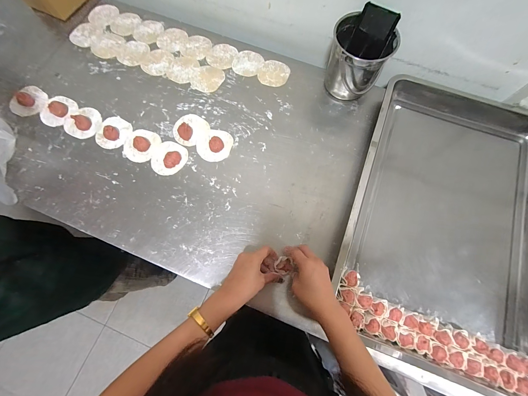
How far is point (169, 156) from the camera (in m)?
0.539
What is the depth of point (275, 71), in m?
0.628
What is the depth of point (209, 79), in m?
0.614
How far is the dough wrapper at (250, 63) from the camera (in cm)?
63.6
